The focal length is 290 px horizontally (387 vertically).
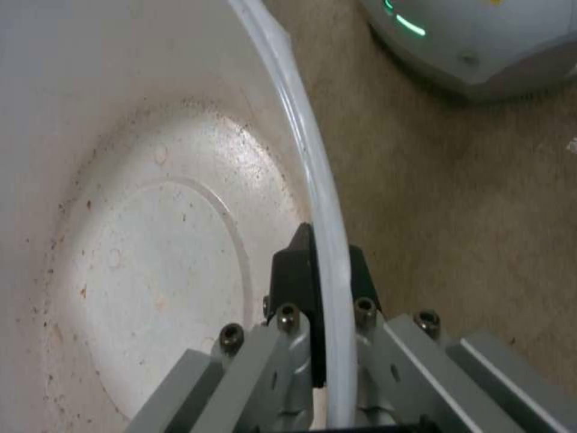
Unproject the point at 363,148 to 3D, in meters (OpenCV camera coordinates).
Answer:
(0.181, -0.126, 0.709)

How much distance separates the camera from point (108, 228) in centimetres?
19.9

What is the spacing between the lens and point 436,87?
641 millimetres

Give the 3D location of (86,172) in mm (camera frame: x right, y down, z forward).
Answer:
(-138, -23, 199)

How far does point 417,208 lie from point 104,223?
0.61 metres

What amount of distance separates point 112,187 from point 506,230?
0.68 metres

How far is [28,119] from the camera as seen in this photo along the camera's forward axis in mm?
173

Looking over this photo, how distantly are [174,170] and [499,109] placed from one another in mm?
660

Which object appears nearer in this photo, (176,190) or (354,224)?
(176,190)

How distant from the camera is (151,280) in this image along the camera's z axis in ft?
0.63

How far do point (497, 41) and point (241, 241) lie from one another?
0.47m

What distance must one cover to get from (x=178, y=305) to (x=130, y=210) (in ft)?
0.20

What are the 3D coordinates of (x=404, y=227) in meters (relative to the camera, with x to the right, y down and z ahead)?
(0.262, 0.015, 0.661)

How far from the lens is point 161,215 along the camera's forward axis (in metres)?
0.20

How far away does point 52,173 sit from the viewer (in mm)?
189

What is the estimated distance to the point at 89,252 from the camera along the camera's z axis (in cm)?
19.9

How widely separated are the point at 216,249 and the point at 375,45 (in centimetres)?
65.5

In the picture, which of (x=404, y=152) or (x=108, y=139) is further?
(x=404, y=152)

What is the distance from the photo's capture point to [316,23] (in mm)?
764

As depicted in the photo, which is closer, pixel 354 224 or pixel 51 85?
pixel 51 85

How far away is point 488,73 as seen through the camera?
0.48m
